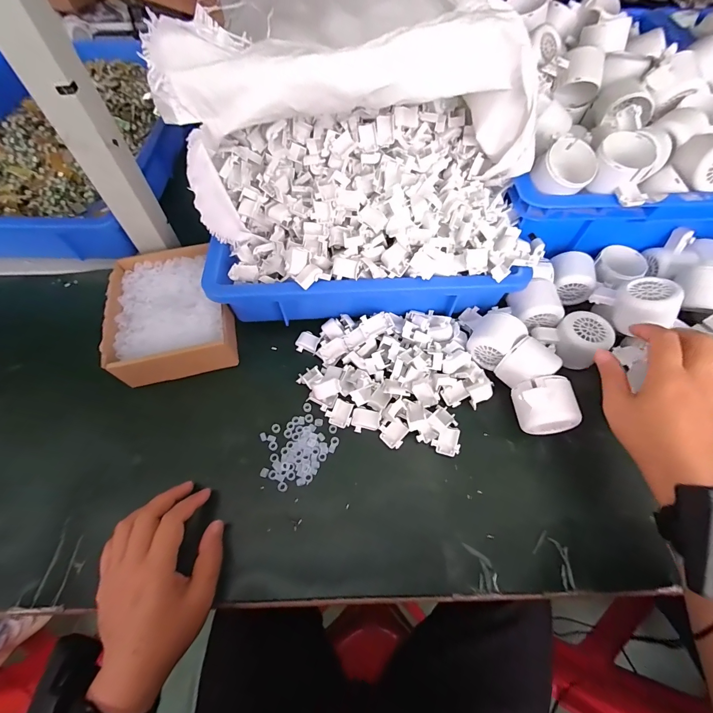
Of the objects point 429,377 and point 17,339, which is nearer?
point 429,377

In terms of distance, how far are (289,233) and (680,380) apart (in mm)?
412

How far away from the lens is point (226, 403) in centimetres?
40.5

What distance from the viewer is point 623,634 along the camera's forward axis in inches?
30.74

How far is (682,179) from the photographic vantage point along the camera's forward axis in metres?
0.41

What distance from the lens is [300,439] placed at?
0.38 meters

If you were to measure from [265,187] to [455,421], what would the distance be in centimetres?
34.2

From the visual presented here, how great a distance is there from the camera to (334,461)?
0.37m

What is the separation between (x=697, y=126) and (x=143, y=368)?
71.6cm

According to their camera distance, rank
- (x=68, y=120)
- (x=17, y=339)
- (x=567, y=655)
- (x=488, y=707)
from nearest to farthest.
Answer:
(x=68, y=120), (x=488, y=707), (x=17, y=339), (x=567, y=655)

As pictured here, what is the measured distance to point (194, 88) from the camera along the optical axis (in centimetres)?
32.2

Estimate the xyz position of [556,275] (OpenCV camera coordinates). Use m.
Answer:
(0.258, -0.104, 0.448)

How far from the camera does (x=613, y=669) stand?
0.76 m

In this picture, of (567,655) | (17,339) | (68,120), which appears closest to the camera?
(68,120)

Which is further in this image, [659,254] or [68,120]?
[659,254]

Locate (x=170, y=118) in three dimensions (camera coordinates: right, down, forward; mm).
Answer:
(-186, -239, 349)

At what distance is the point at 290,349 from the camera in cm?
44.1

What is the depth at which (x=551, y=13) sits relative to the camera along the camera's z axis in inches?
20.70

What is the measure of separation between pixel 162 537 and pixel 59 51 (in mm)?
431

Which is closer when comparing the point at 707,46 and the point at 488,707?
the point at 488,707

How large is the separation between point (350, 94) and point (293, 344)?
0.873ft

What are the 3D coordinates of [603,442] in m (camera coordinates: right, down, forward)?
(0.269, 0.094, 0.379)

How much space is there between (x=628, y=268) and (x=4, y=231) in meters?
0.81
